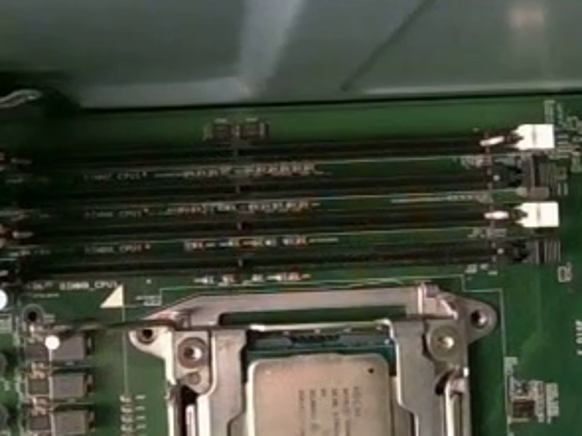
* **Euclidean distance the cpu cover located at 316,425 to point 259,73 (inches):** 3.8
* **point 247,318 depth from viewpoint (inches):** 8.7
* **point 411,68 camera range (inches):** 7.1
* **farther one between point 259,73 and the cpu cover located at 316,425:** cpu cover located at 316,425
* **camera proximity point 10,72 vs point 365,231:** point 10,72
